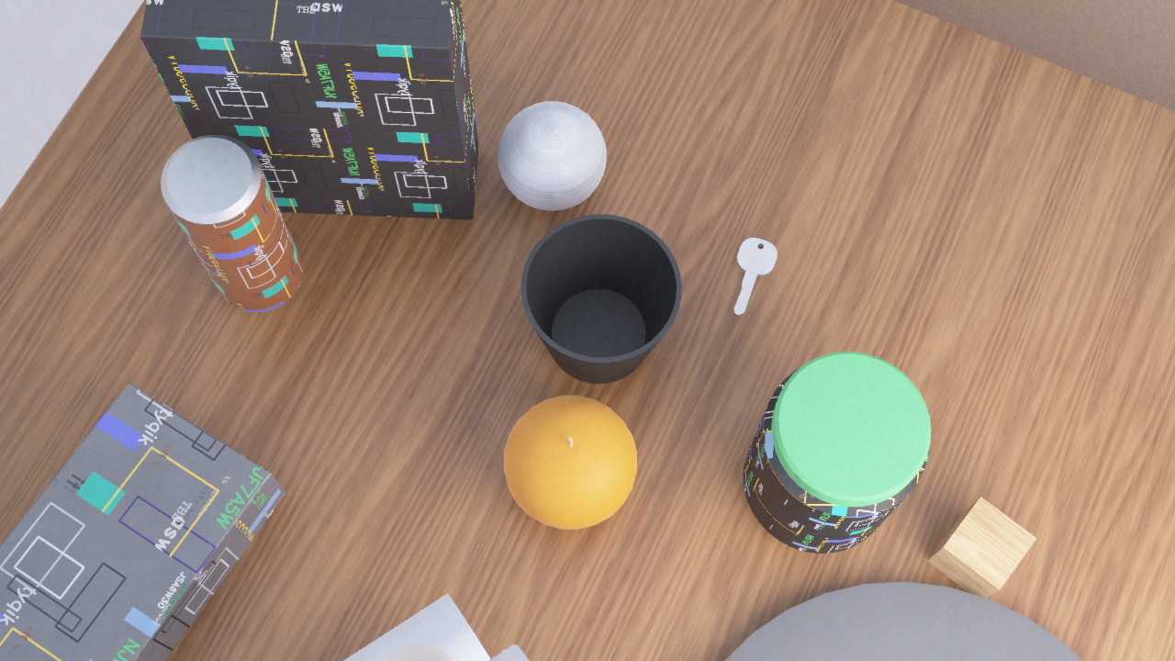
I want to know how far the cube at column 981, row 549 is from the camera. Roughly is fine.
780 mm.

Which is closer to where the photo was taken from, the point at column 552, row 296 or the jar at column 836, row 452?
The jar at column 836, row 452.

I need to know which is nearer the camera, the key at column 753, row 267 or the point at column 38, row 621.
The point at column 38, row 621.

Distance, the can at column 232, row 221 to the key at column 753, row 267? Roughly is fine.
318 mm.

distance the jar at column 836, row 452 and the cube at column 981, row 549
Roughly is fine.
126 mm.

Estimate how far from the lens the can at column 232, row 221 is. Roughly is fine.
747 mm.

